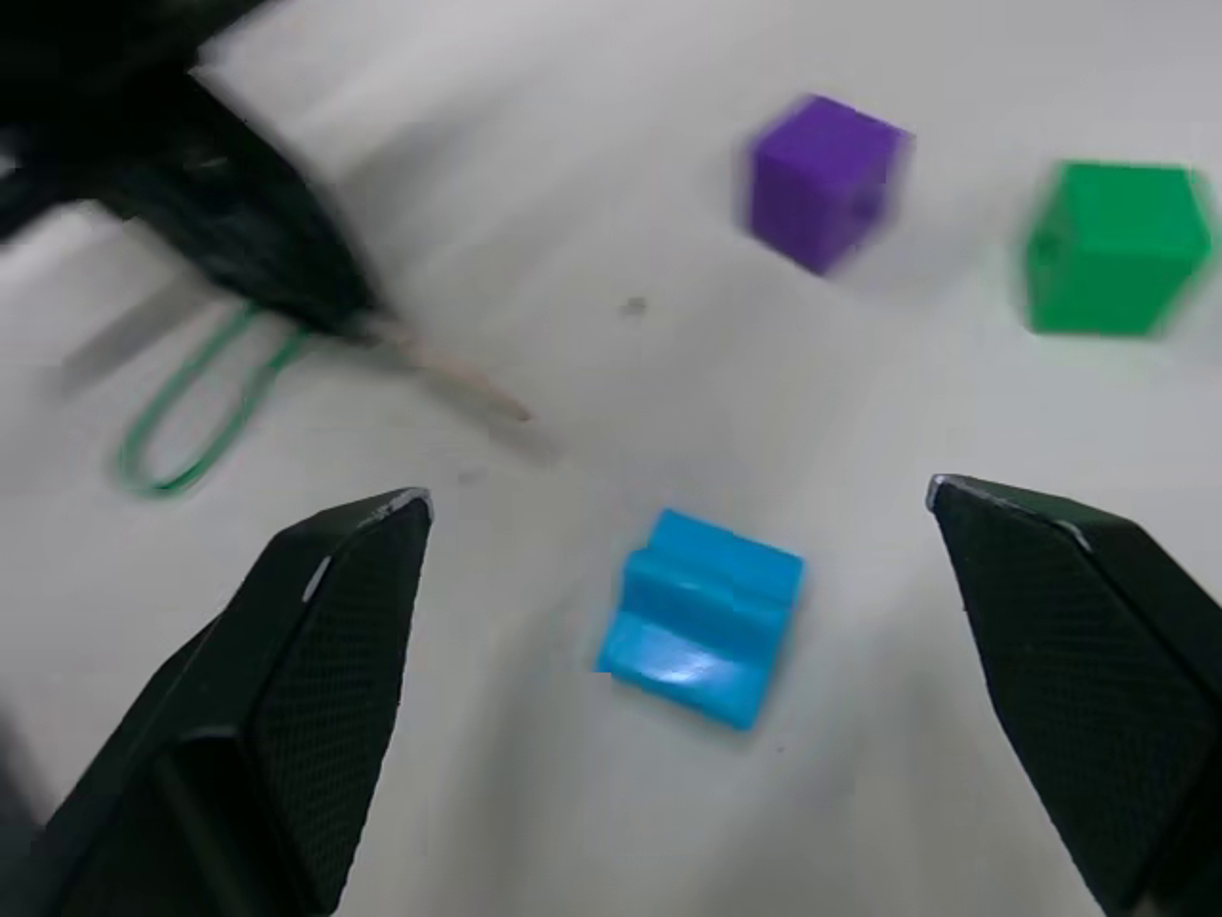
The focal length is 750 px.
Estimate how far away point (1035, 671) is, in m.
0.079
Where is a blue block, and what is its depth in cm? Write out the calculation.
Position in the image: (697, 629)
Edge pixels: (670, 699), (731, 534)
Apparent size = √((731 - 670)² + (699 - 534)²) = 176 px
True size ≈ 3.1 cm
Depth = focal length · true size / apparent size = 750 · 3.1 / 176 = 13.2 cm
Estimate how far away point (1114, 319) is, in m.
0.170
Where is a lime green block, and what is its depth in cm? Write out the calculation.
Position in the image: (1117, 243)
Edge pixels: (1114, 332), (1121, 164)
Apparent size = √((1121 - 1114)² + (332 - 164)²) = 168 px
True size ≈ 3.7 cm
Depth = focal length · true size / apparent size = 750 · 3.7 / 168 = 16.5 cm
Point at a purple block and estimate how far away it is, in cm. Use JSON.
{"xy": [825, 161], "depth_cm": 17.6}
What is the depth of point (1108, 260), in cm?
15.6
